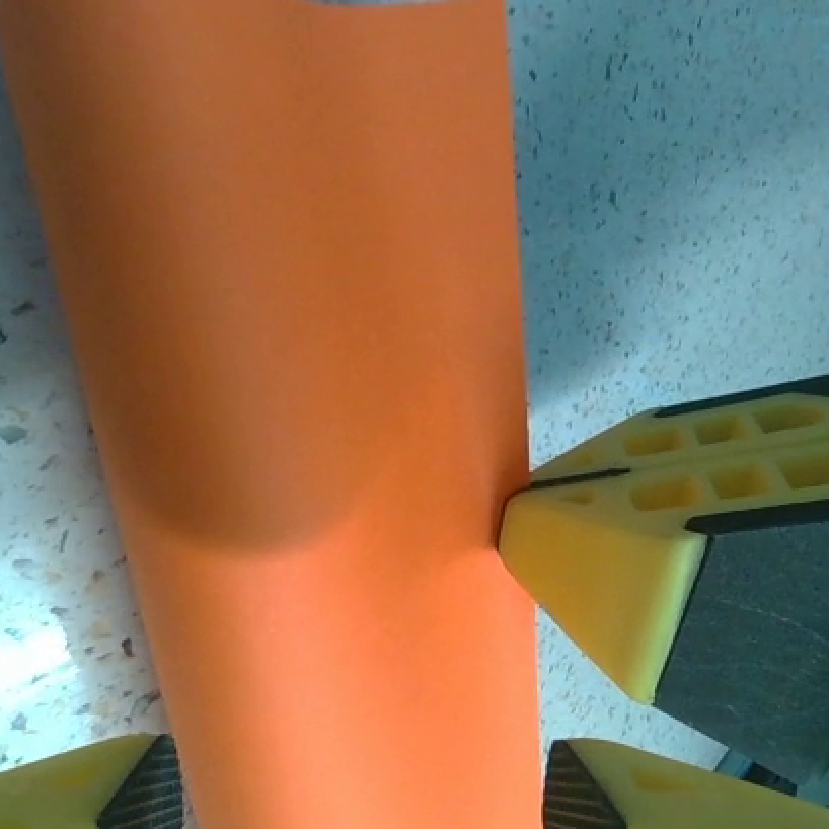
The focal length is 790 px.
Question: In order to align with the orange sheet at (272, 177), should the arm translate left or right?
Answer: left

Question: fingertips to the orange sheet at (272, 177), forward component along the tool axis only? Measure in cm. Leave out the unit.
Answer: 4

